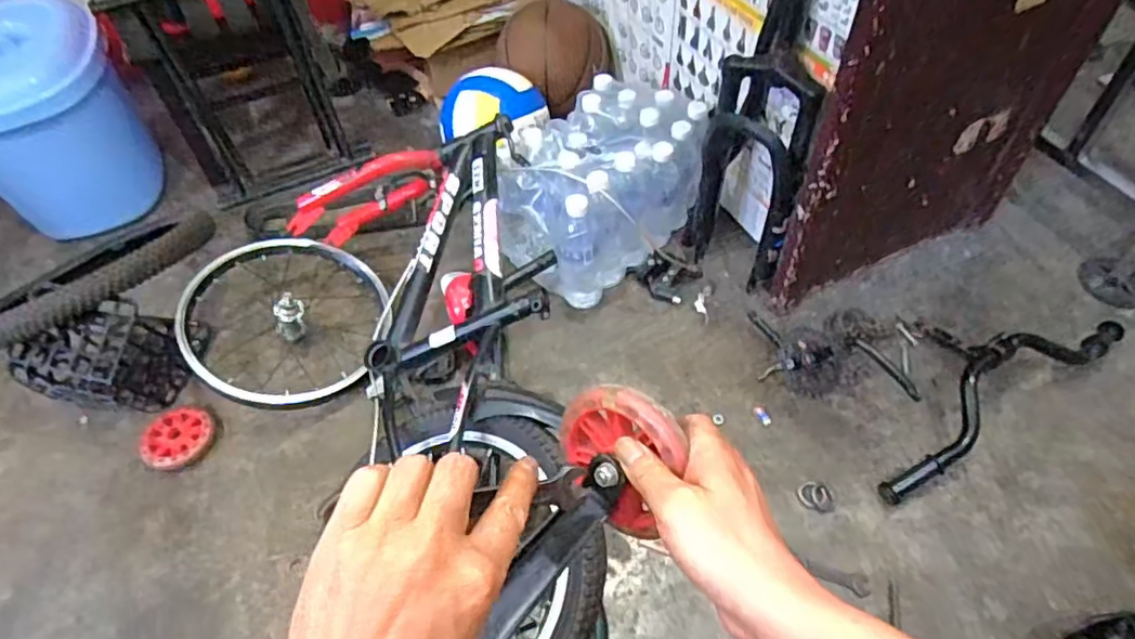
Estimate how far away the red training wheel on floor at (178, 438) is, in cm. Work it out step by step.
Endpoints: (139, 437), (216, 437)
Real size ≈ 11.7 cm
Size in the image = 216 − 139 = 77 px
Focal length ≈ 660 px
Depth = focal length × real size / size in the image = 660 × 11.7 / 77 = 100.3 cm
